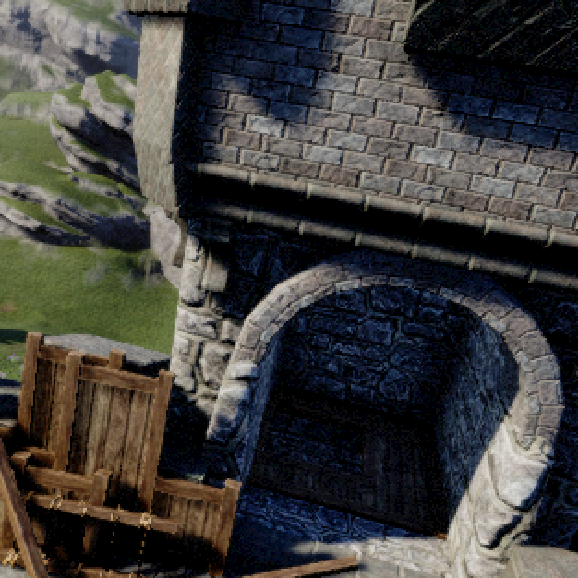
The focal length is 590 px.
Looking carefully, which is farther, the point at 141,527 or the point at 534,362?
the point at 141,527

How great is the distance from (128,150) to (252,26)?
2305 inches

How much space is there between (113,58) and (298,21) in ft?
261

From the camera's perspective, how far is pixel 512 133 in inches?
205

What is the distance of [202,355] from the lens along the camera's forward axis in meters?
6.77

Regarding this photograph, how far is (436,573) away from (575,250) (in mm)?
4428

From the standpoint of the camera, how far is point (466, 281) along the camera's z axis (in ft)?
19.1

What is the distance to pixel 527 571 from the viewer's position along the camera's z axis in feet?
20.2

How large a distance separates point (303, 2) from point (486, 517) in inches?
219

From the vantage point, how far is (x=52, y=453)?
636cm

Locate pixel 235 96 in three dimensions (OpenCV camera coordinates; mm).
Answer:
(-505, -1714, 5420)

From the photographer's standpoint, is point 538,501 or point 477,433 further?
point 477,433

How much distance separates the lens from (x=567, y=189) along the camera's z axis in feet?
17.3

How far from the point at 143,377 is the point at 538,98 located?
449 cm

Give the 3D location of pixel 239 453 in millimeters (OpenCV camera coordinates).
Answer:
(-600, 1931, 6763)

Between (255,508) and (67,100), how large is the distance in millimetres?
58894

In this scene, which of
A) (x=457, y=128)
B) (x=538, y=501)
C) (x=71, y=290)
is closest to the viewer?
(x=457, y=128)

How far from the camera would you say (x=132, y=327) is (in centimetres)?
4852

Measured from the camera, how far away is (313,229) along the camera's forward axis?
5.72m

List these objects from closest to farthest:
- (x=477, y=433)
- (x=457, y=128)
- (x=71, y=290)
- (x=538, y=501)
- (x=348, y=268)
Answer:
1. (x=457, y=128)
2. (x=348, y=268)
3. (x=538, y=501)
4. (x=477, y=433)
5. (x=71, y=290)

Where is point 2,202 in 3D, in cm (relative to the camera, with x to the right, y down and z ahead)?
(-2717, -811, 5426)

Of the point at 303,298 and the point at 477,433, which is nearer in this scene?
the point at 303,298

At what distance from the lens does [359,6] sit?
5085 mm
